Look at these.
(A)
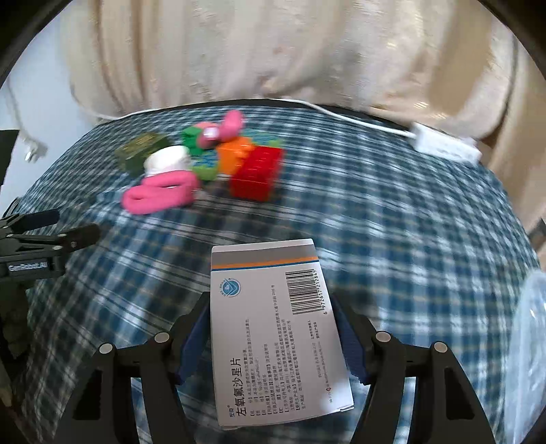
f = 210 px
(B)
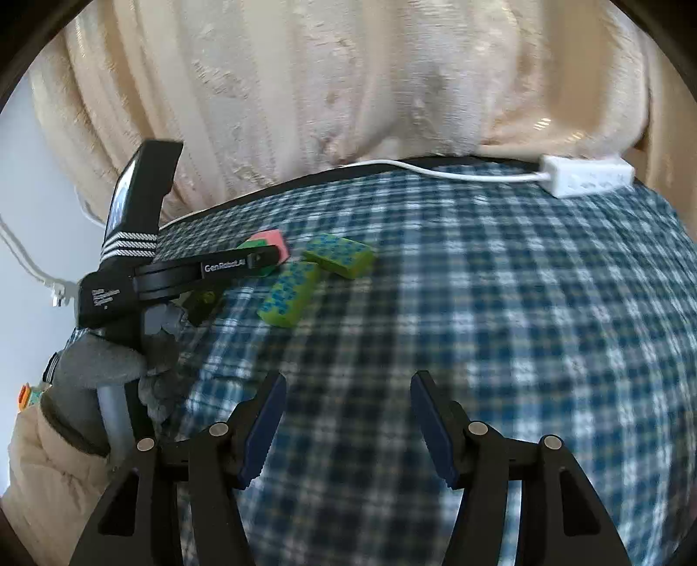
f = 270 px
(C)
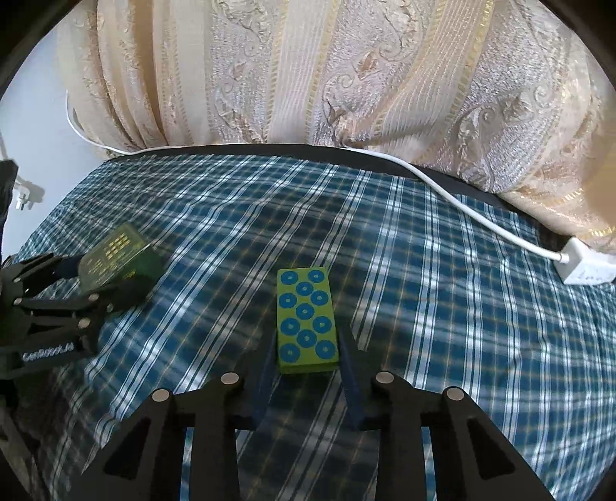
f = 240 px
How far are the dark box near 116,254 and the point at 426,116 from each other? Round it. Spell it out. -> Twelve inches
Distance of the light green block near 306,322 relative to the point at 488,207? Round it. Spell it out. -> Ten inches
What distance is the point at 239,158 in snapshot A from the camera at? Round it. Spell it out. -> Eight inches
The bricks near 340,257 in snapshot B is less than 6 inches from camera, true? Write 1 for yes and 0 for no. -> 0
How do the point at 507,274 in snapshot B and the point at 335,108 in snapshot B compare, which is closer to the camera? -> The point at 507,274 in snapshot B
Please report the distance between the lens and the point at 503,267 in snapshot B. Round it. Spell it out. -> Seven inches
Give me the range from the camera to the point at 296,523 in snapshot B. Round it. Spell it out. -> Four inches
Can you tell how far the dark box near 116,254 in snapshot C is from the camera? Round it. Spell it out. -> Five inches
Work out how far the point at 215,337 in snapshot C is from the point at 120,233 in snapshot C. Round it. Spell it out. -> Five inches
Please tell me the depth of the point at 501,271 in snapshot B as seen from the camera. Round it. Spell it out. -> Seven inches
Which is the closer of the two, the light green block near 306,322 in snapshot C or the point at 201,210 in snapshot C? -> The light green block near 306,322 in snapshot C
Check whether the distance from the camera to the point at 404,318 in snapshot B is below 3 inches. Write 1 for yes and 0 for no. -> 0
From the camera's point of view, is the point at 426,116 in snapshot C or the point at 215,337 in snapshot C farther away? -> The point at 426,116 in snapshot C
